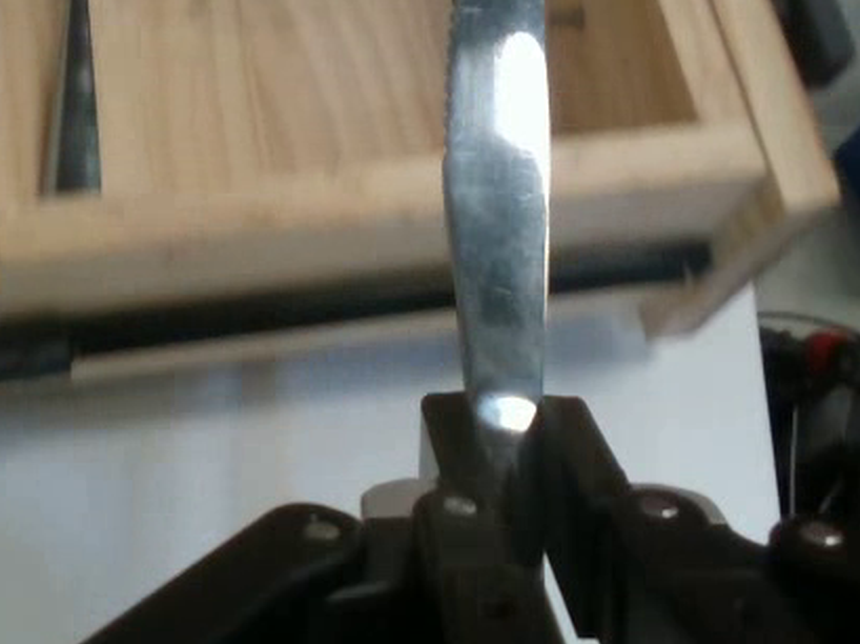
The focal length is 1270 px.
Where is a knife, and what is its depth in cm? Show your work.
Location: (497, 161)
Edges: (448, 121), (549, 121)
Apparent size = 549 − 448 = 101 px
True size ≈ 1.4 cm
Distance from the camera = focal length × true size / apparent size = 1270 × 1.4 / 101 = 17.6 cm
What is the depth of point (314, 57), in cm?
44.0
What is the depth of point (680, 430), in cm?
42.8
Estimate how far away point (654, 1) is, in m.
0.36
